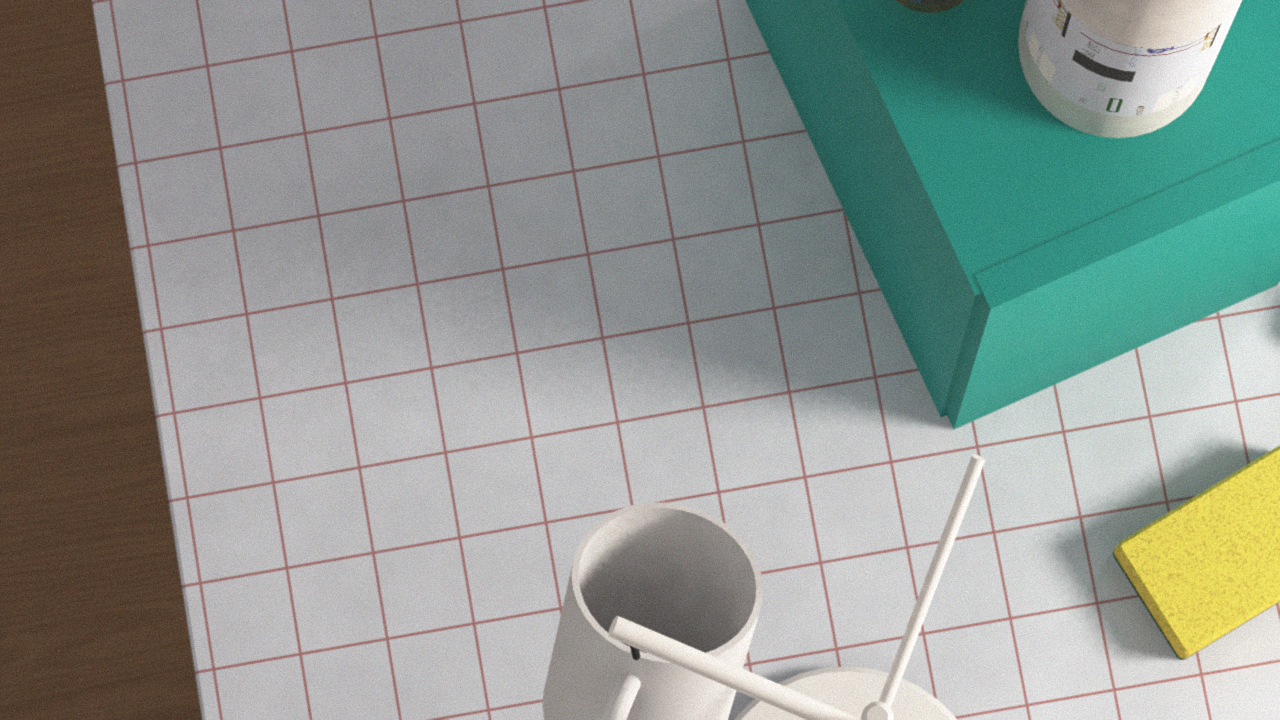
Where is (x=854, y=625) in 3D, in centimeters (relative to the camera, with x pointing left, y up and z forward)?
(-11.2, -13.8, 211.5)

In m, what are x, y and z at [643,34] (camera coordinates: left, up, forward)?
(-0.002, 0.174, 2.176)

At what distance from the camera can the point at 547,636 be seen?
6.948 ft

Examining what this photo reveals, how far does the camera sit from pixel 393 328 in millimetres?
2150

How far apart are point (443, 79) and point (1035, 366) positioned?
365 mm

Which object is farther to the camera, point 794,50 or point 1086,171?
point 794,50

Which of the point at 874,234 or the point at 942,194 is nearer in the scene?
the point at 942,194

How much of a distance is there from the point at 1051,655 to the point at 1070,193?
1.197 feet

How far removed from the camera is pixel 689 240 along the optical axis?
2.155 metres

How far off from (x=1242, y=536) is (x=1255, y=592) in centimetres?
3.0

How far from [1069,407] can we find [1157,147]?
32.8 cm

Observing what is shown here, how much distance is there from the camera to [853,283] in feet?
7.048

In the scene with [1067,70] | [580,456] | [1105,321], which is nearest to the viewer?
[1067,70]

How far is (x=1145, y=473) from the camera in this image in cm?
212.6

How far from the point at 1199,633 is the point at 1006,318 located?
0.297 m

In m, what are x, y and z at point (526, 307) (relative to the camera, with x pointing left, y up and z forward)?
(0.060, 0.028, 2.150)

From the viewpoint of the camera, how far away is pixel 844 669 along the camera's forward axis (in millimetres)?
2098

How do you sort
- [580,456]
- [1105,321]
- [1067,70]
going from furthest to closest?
1. [580,456]
2. [1105,321]
3. [1067,70]

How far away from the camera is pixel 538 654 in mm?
2116

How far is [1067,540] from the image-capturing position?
6.956 ft

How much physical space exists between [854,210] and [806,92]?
2.67 inches

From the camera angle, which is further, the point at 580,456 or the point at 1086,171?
the point at 580,456

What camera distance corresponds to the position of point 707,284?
7.054ft
